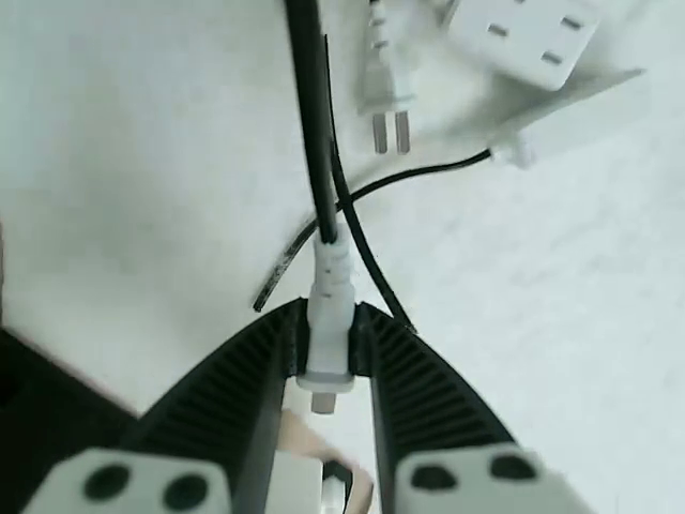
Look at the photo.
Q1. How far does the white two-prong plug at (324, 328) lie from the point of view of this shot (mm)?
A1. The distance between the lens and the white two-prong plug at (324, 328) is 128 millimeters.

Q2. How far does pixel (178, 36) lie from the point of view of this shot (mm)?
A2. The distance between the lens and pixel (178, 36) is 190 millimeters.

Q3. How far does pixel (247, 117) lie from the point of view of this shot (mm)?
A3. The distance between the lens and pixel (247, 117) is 201 millimeters.

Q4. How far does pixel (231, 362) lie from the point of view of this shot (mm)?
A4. The distance between the lens and pixel (231, 362) is 106 millimeters.

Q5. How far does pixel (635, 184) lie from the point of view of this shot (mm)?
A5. The distance between the lens and pixel (635, 184) is 210 millimeters.

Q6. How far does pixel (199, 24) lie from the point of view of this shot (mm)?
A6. The distance between the lens and pixel (199, 24) is 189 millimeters.

